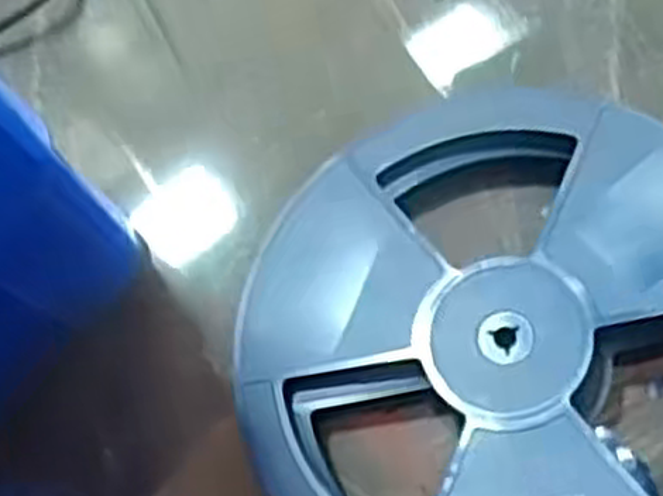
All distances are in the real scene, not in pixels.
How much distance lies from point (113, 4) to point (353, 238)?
0.263m

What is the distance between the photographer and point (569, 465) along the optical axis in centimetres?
56.4

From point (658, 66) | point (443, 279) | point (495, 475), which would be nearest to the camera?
point (495, 475)

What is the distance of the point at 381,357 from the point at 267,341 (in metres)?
0.069

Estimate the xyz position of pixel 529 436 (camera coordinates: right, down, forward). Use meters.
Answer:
(0.109, 0.103, 0.572)

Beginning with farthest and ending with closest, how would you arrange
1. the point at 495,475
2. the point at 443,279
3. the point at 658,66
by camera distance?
1. the point at 658,66
2. the point at 443,279
3. the point at 495,475

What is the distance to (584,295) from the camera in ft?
1.979

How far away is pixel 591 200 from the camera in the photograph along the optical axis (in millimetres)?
618

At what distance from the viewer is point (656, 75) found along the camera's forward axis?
692mm

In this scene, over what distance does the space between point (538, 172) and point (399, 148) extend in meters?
0.088

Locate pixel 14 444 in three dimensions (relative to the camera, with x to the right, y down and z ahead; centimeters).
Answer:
(-18.6, 11.6, 62.7)

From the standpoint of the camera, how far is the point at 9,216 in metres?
0.532

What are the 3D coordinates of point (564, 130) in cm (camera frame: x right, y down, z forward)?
(14.5, -7.3, 64.9)

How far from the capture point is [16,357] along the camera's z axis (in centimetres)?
60.9

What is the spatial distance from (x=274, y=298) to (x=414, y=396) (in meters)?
0.105

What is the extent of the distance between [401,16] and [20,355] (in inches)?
13.35

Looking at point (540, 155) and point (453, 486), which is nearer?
point (453, 486)

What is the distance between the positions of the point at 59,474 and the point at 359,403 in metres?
0.185

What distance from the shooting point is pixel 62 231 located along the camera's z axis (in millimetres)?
576

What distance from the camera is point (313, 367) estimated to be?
0.628 m

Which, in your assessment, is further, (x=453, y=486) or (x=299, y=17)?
(x=299, y=17)

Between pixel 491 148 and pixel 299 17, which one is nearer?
pixel 491 148

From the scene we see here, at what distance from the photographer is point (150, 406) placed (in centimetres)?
68.0
